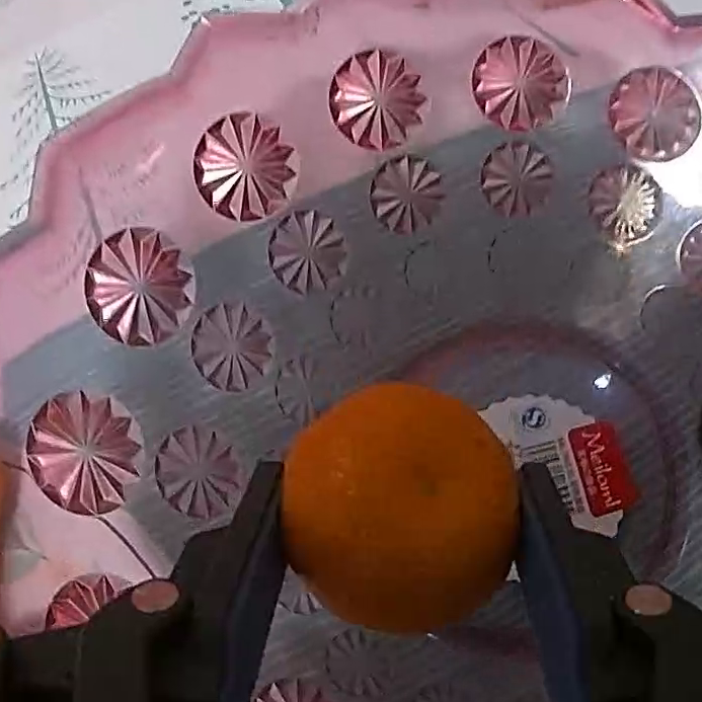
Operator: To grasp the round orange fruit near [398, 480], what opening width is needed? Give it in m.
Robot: Approximately 0.040 meters.
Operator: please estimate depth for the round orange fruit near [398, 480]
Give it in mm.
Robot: Approximately 96 millimeters.
